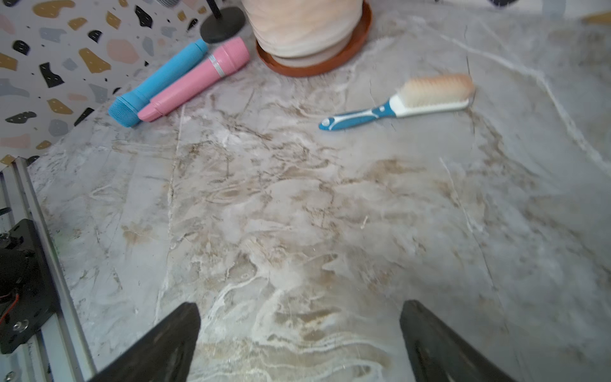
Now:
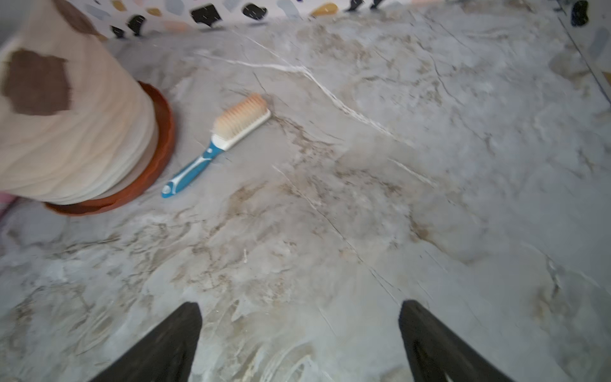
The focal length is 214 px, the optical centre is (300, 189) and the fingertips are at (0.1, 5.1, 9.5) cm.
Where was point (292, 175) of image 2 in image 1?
[459, 180]
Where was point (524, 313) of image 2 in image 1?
out of view
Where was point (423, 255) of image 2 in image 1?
out of view
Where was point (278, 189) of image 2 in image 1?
[433, 183]
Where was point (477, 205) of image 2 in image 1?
out of view
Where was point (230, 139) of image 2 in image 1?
[410, 108]
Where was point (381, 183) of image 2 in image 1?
[597, 265]
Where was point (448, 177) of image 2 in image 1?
out of view
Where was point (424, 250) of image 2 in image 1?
out of view
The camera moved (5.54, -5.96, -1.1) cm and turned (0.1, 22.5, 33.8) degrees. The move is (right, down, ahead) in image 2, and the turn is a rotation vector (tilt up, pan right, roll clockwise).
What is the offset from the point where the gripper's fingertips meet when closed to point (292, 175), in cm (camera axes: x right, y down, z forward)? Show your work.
Same point in image 1: (459, 180)
Lens distortion: small
With the camera's turn undone = (459, 180) rotated by (-0.1, -22.5, -33.8) degrees = (333, 131)
Parallax in y = 131 − 175 = -44 px
Pixels from centre = 131 − 189 = -58 px
Depth = (focal length × move down − pixels from centre × move ahead) / parallax = (214 × (-5.96) − (-58) × (-1.1)) / (-44) = (-1275.44 − 63.8) / (-44) = -1339.24 / (-44) = 30.4 cm
Right of the camera ≈ -1.2 cm
Down from the camera ≈ -1.8 cm
Offset = (right, down, depth) − fingertips = (-1.2, -1.8, 30.4) − (0.1, 5.1, 9.5) = (-1.3, -6.9, 20.9) cm
Would closing now pinch that exact spot? no
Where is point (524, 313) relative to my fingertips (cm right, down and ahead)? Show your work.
Same point in image 1: out of view, so can't triangulate
Depth ≈ 21.8 cm
Right of the camera ≈ 22.8 cm
Down from the camera ≈ 11.8 cm
Offset = (right, down, depth) − fingertips = (22.8, 11.8, 21.8) − (0.1, 5.1, 9.5) = (22.7, 6.7, 12.3) cm
Would closing now pinch that exact spot? no
